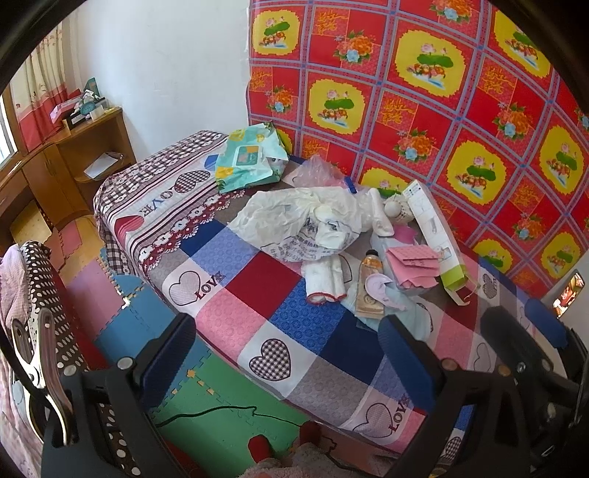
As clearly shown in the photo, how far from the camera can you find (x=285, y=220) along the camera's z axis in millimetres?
283

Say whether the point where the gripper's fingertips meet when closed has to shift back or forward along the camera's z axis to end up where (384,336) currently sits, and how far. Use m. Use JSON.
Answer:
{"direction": "back", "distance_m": 0.035}

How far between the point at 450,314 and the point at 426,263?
0.331 ft

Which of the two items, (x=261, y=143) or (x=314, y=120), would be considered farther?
(x=261, y=143)

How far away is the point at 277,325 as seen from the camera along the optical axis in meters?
0.25

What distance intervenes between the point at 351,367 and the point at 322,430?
2.637ft

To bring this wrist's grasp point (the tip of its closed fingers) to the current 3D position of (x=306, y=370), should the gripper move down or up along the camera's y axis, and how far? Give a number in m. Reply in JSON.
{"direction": "down", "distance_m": 0.096}

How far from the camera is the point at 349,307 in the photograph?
266mm

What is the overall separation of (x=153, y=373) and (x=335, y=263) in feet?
0.81

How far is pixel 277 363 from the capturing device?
0.23 metres

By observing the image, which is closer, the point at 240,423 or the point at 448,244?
the point at 448,244

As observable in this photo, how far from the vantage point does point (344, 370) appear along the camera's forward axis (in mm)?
222

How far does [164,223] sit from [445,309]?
47.6cm

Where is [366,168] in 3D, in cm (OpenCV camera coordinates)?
(16.9, -17.1, 42.2)

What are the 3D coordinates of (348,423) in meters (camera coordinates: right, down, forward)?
(0.069, 0.187, 0.185)

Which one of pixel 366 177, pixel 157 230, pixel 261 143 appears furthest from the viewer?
pixel 261 143

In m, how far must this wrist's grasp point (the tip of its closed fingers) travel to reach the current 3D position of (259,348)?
0.13

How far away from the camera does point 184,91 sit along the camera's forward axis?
53.9 centimetres

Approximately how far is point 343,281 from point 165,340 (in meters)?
0.23

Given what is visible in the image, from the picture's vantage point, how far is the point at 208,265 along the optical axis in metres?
0.30

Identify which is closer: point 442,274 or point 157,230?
point 442,274

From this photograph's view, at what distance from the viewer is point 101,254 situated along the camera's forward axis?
46.28 inches

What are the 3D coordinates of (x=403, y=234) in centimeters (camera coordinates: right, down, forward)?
(19.0, -2.8, 32.4)

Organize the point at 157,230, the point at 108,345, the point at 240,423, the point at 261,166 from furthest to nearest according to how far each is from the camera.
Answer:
1. the point at 108,345
2. the point at 240,423
3. the point at 261,166
4. the point at 157,230

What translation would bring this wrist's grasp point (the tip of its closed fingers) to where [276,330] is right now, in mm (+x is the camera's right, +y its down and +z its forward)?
(-9, 56, 120)

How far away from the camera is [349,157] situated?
0.43m

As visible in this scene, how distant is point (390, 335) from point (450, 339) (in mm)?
257
